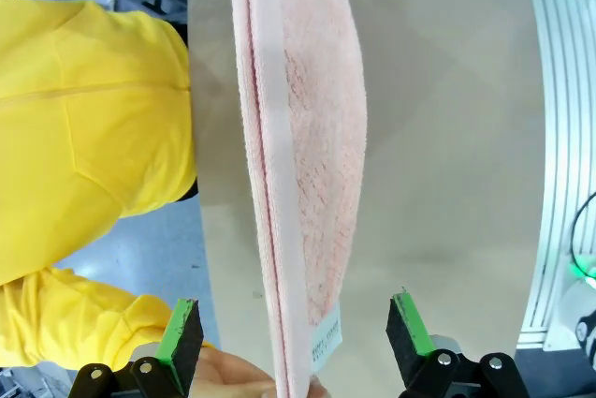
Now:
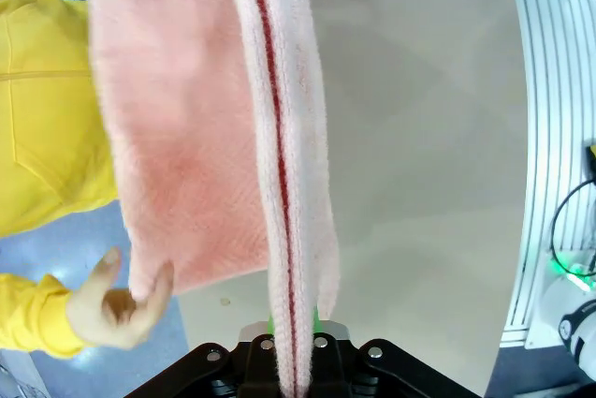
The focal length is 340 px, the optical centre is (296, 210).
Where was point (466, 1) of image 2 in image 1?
[486, 12]
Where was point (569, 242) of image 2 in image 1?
[588, 245]
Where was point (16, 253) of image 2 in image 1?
hidden
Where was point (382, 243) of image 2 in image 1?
[407, 242]
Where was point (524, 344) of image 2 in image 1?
[542, 346]
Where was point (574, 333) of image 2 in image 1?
[589, 335]
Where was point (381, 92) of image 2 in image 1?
[407, 99]
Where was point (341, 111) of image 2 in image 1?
[369, 118]
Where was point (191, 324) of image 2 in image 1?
[223, 316]
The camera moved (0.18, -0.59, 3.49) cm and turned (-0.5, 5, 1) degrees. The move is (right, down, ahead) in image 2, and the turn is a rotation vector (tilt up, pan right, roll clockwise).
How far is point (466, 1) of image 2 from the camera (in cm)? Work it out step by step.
Match in image 1: (486, 12)
Lens distortion: too large to triangulate
Estimated depth ≈ 38.4 cm
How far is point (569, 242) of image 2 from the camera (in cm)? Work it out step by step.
Match in image 1: (588, 245)
Lens distortion: too large to triangulate
Estimated depth ≈ 55.5 cm
